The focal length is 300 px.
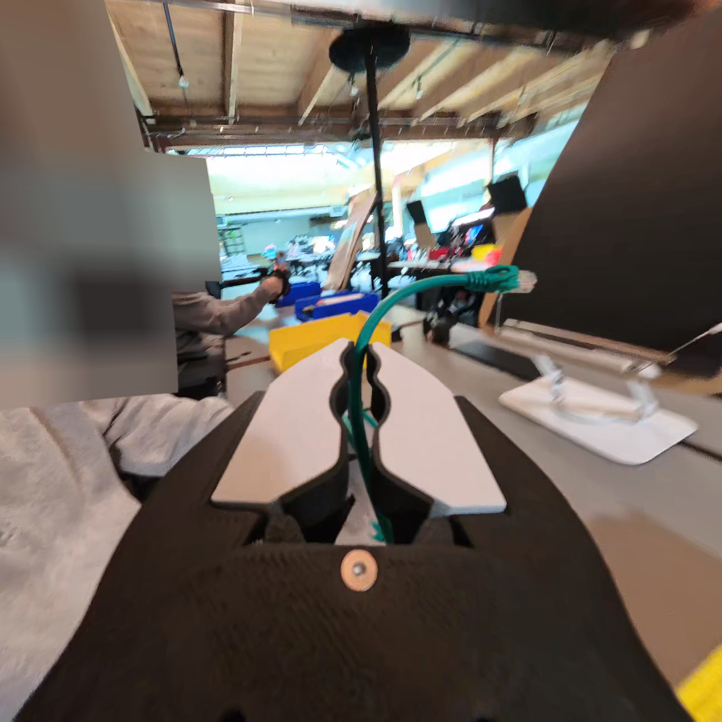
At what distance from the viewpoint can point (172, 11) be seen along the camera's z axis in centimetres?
311.4

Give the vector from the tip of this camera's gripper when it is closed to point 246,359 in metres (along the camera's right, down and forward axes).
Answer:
(-0.354, 0.003, 0.795)

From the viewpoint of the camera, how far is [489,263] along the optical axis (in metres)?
2.417

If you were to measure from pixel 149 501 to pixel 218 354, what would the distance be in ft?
4.262

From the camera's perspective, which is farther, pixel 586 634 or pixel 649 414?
pixel 649 414

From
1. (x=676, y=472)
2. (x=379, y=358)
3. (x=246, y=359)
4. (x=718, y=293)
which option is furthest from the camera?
(x=246, y=359)

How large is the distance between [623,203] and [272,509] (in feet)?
1.786

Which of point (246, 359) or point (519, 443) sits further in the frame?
point (246, 359)

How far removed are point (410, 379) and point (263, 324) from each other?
1.349 metres

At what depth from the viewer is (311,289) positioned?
1.742 m

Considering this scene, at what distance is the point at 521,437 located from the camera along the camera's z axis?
47.1 cm

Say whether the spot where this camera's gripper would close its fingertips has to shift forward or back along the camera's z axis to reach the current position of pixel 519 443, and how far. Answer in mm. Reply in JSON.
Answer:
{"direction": "forward", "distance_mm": 315}

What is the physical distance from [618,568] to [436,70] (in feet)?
22.143

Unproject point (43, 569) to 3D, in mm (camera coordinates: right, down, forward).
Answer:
(-270, 177, 257)

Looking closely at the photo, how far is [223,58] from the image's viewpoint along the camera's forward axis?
3935mm

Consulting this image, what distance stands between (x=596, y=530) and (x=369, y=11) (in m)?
3.039

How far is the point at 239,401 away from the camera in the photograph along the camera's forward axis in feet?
2.273

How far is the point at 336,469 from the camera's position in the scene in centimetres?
7.2

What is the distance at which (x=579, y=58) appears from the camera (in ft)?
14.911

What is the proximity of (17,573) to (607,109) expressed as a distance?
0.859 m

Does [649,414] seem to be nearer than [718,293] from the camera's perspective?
No

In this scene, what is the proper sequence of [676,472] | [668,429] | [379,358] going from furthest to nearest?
[668,429] > [676,472] > [379,358]

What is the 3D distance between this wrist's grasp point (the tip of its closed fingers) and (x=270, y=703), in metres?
0.119

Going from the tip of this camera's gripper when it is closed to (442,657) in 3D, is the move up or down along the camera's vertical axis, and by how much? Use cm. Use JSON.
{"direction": "down", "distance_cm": 4.8}

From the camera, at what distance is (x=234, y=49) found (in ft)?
11.128

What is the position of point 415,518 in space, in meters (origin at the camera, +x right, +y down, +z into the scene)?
(0.013, 0.036, 0.070)

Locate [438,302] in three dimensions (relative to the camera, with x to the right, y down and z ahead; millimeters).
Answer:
(317, -242, 1244)
